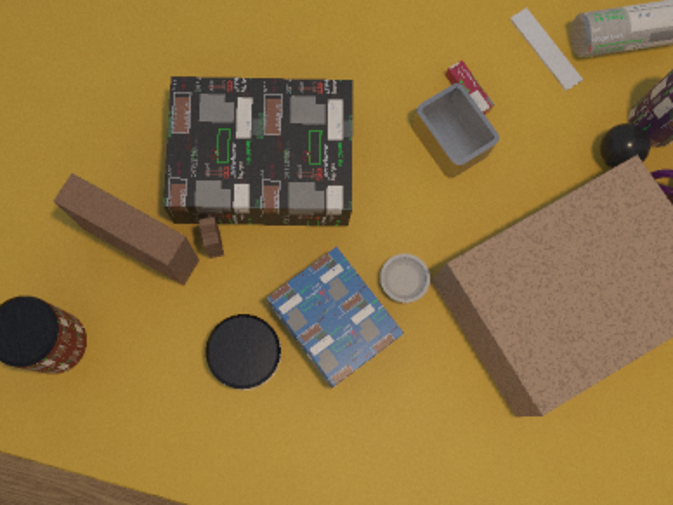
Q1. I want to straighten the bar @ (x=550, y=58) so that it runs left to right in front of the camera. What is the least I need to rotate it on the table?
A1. approx. 56 degrees

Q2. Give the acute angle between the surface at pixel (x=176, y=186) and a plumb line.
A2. approx. 90 degrees

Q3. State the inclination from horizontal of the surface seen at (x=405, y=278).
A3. approx. 0 degrees

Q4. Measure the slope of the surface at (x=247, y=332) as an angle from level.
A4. approx. 0 degrees

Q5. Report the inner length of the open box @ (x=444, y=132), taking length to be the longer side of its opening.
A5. approx. 0.078 meters

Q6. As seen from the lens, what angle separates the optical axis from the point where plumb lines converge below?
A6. approx. 14 degrees

